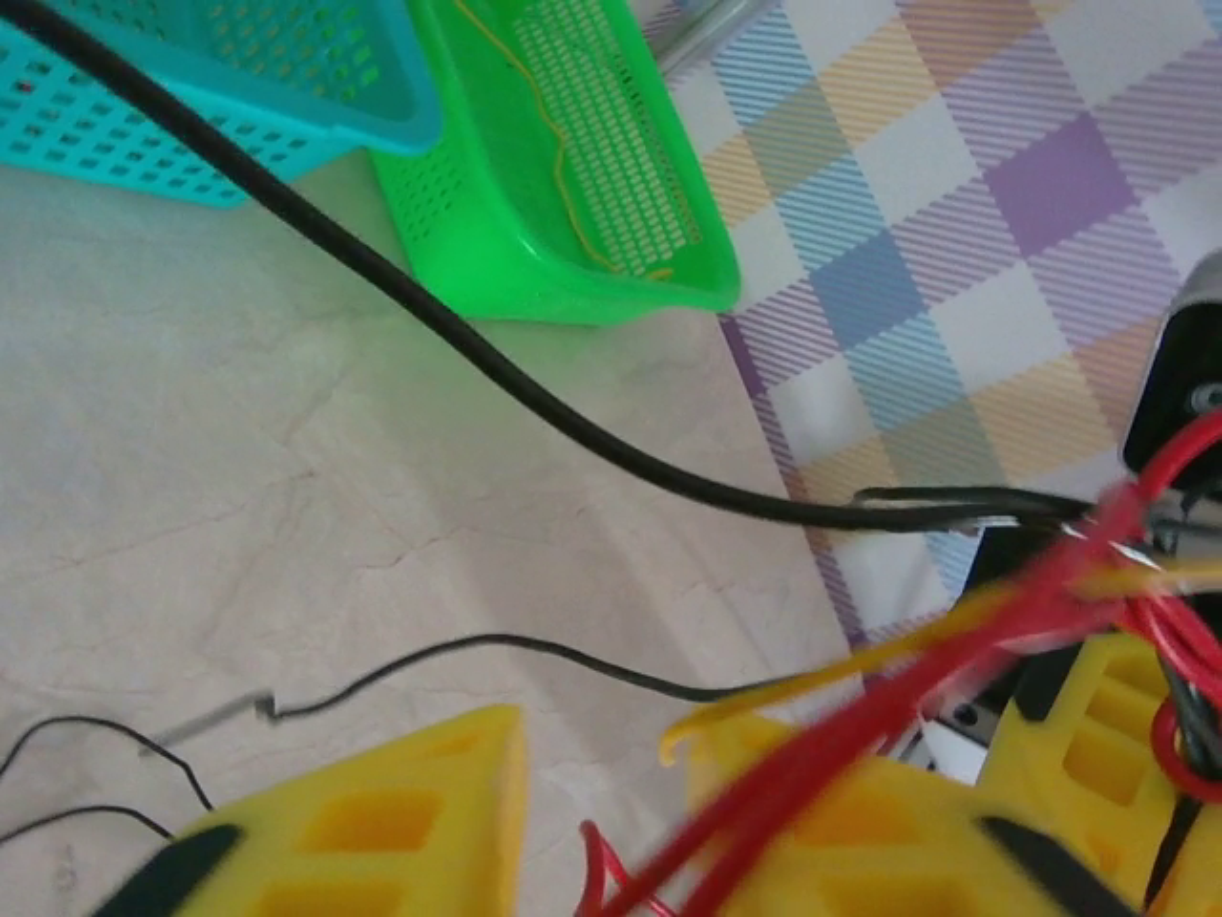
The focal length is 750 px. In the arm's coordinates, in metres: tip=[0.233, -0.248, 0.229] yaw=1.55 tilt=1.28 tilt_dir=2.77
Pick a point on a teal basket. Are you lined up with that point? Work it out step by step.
Teal basket: at (256, 81)
Going straight down, the gripper lands at: (29, 911)
Gap right in the picture ≈ -0.061 m (measured parallel to the ground, though from here the point appears right of the landing spot)
Gap up in the picture ≈ 0.214 m
Picture right, in the arm's axes = (cos(yaw), sin(yaw)) = (cos(1.55), sin(1.55)) = (0.021, 1.000)
Picture up, in the arm's axes = (-sin(yaw), cos(yaw)) = (-1.000, 0.021)
Move = gap right · picture right + gap up · picture up = -0.061 · (0.021, 1.000) + 0.214 · (-1.000, 0.021) = (-0.215, -0.057) m
New position = tip + move = (0.233, -0.248) + (-0.215, -0.057) = (0.018, -0.305) m
Length of the move = √((-0.215)² + (-0.057)²) = 0.222 m
Lined up (within 0.02 m)? 0.222 ≥ 0.02, so no
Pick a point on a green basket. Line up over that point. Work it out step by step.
Green basket: at (493, 237)
Going straight down, the gripper lands at: (29, 911)
Gap right in the picture ≈ 0.055 m
Gap up in the picture ≈ 0.275 m
Picture right, in the arm's axes = (cos(yaw), sin(yaw)) = (cos(1.55), sin(1.55)) = (0.021, 1.000)
Picture up, in the arm's axes = (-sin(yaw), cos(yaw)) = (-1.000, 0.021)
Move = gap right · picture right + gap up · picture up = 0.055 · (0.021, 1.000) + 0.275 · (-1.000, 0.021) = (-0.274, 0.061) m
New position = tip + move = (0.233, -0.248) + (-0.274, 0.061) = (-0.041, -0.187) m
Length of the move = √((-0.274)² + 0.061²) = 0.281 m
Already lined up (within 0.02 m)? 0.281 ≥ 0.02, so no
